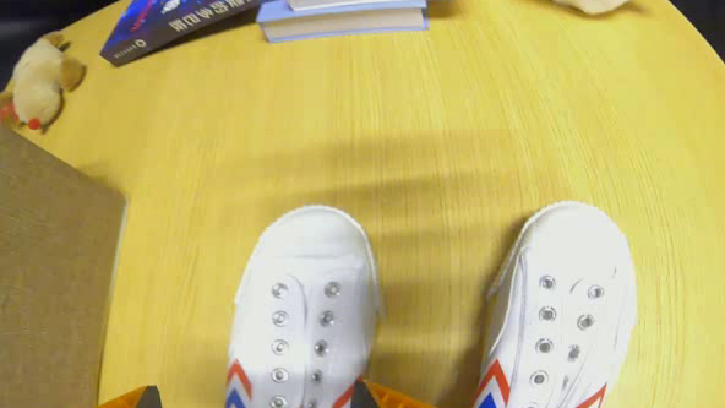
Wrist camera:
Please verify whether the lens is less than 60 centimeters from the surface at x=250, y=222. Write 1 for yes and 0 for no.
1
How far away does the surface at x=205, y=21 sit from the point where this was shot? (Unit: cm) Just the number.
38.7
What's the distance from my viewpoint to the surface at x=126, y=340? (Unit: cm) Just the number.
26.7
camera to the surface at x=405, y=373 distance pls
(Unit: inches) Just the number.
8.9
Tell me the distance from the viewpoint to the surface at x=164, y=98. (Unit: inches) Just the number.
15.2
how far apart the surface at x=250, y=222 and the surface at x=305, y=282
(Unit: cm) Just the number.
10.1
